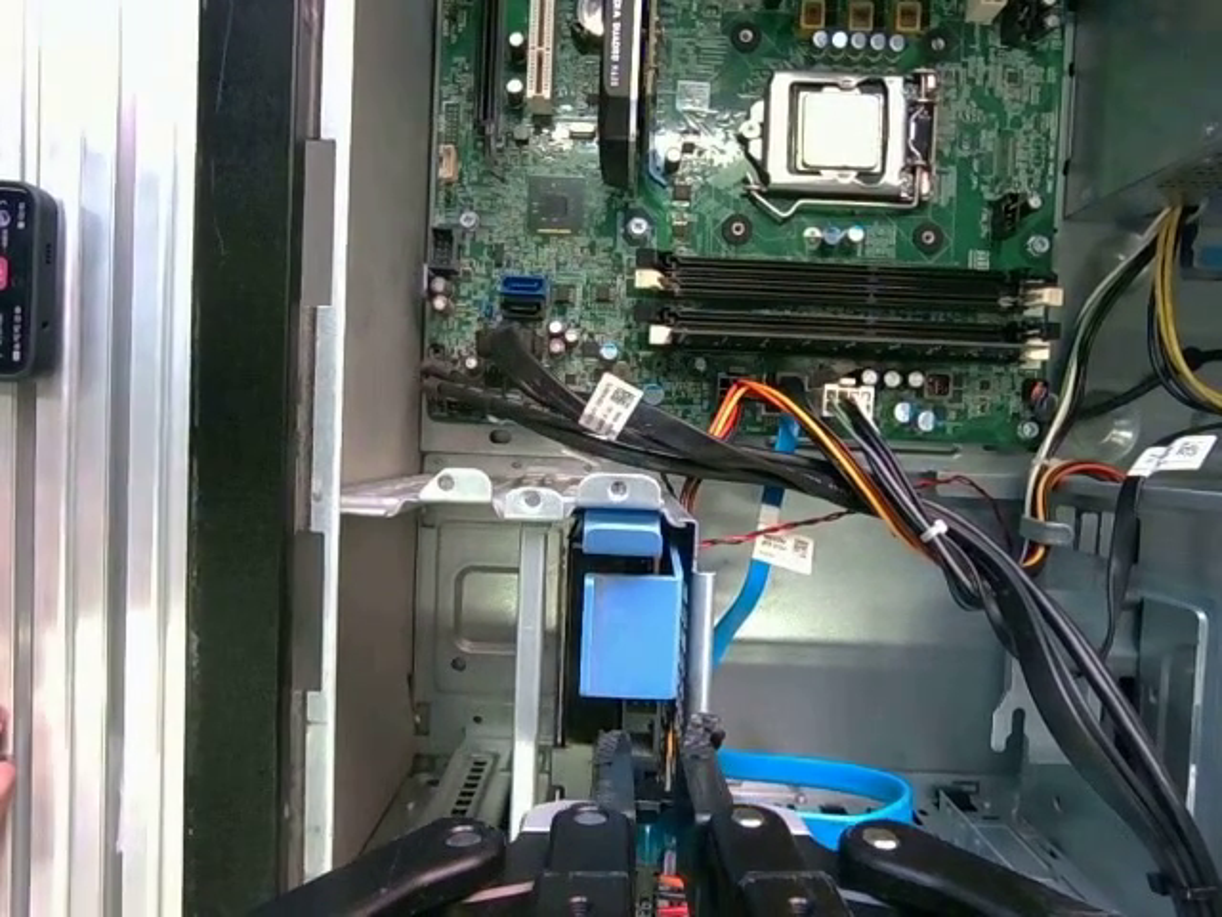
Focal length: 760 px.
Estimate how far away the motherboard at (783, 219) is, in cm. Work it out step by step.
Actual size: about 24.2 cm
Edges: (433, 214), (1054, 224)
Size in pixels = sqrt((1054 - 433)^2 + (224 - 214)^2) = 621 px
Distance from the camera = focal length * actual size / size in pixels = 760 * 24.2 / 621 = 29.6 cm
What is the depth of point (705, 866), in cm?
10.8
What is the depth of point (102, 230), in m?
0.312
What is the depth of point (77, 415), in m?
0.316
